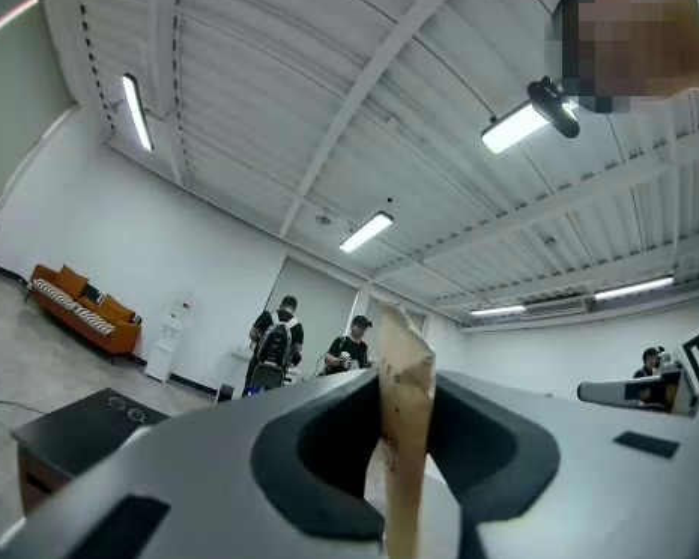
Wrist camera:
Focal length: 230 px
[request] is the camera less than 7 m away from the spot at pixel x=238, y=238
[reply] yep
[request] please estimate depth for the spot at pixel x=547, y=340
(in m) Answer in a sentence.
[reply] I'd say 3.44 m.
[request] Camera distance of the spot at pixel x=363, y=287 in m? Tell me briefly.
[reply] Roughly 4.63 m from the viewpoint.
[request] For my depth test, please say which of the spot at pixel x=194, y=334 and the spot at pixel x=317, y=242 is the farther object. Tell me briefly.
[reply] The spot at pixel x=317, y=242, I'd say.
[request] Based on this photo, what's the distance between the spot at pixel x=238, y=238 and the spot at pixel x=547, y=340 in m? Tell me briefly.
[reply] Approximately 6.15 m.
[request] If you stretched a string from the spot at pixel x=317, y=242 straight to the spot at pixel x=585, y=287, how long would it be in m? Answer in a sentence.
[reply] The distance is about 4.79 m.
